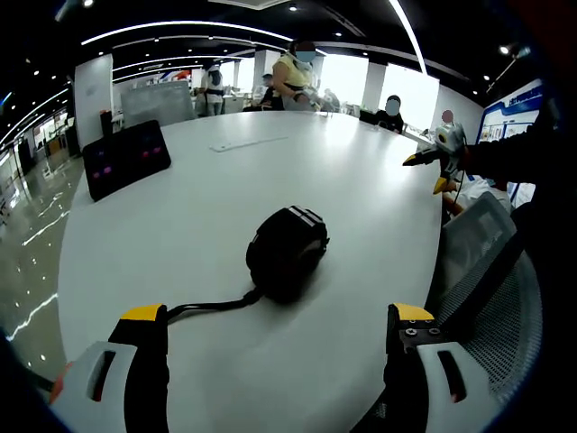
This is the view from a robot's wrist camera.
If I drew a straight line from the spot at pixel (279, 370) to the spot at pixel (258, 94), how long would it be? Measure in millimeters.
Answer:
5748 millimeters.
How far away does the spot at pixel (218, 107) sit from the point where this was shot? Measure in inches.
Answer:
97.7 inches.
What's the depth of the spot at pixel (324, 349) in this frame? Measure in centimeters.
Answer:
16.2 centimeters.
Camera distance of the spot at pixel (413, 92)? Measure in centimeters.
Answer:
341.4 centimeters.
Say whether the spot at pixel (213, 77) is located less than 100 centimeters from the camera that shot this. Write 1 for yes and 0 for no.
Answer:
0
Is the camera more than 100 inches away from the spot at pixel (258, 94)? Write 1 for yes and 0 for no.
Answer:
1
